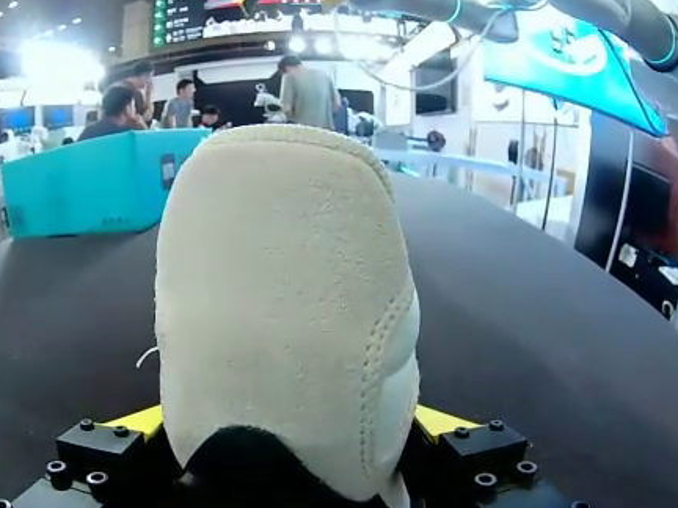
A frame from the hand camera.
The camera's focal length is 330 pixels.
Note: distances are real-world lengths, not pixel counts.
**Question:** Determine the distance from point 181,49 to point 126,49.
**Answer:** Approximately 1215 mm

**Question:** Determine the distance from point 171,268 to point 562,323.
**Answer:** Approximately 289 mm

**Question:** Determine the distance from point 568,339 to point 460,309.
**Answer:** Approximately 97 mm

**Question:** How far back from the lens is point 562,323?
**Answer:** Approximately 232 mm

